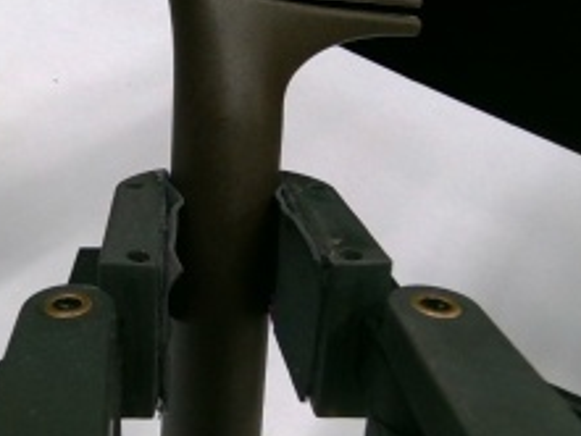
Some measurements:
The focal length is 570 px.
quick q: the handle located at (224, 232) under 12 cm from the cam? Yes
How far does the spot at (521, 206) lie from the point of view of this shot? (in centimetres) About 35.3 cm from the camera.
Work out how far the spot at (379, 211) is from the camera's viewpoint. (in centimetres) 30.6 cm, roughly.
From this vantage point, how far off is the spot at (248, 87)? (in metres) About 0.084 m from the camera.
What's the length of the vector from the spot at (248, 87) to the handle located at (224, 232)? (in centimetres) About 2.2 cm, straight-line.
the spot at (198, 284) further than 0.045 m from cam Yes
